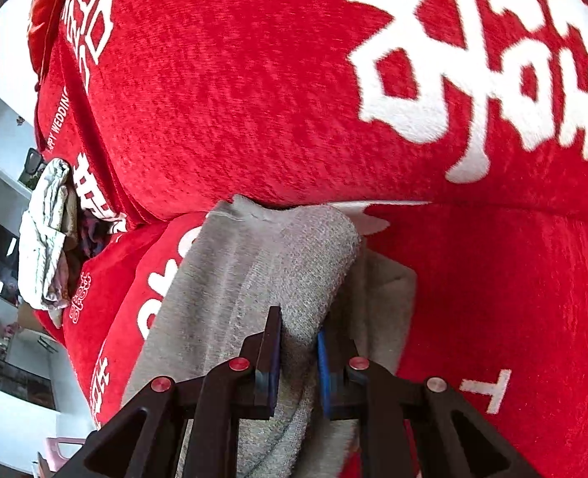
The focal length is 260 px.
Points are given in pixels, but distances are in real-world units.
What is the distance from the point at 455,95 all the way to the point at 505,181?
71mm

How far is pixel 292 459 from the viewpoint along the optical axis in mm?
84

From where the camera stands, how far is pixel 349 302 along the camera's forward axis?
0.16 metres

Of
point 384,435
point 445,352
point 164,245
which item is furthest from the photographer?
point 164,245

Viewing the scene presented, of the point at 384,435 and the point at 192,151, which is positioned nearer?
the point at 384,435

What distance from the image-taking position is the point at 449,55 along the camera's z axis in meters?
0.09

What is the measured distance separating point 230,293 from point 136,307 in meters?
0.27

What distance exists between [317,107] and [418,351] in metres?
0.17

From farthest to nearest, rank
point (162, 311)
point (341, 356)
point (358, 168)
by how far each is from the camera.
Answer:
point (162, 311)
point (358, 168)
point (341, 356)

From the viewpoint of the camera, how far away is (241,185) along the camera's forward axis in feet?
0.81

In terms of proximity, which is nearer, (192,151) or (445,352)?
(445,352)

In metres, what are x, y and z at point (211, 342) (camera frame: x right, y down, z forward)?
(-0.064, 0.079, 0.178)

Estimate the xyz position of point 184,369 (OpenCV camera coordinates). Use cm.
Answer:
(-8.6, 10.1, 16.8)

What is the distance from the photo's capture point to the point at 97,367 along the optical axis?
0.35 metres

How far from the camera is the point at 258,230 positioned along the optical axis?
23.4 centimetres

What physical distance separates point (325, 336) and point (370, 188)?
13.5 cm

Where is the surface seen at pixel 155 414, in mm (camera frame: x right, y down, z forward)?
(-38, 47, 50)

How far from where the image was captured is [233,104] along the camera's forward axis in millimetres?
168

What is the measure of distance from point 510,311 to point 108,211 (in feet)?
2.67

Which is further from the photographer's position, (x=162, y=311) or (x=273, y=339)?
(x=162, y=311)

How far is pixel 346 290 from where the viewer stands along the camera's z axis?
16.2 centimetres

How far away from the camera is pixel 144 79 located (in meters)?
0.18

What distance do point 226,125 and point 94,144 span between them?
1.313ft
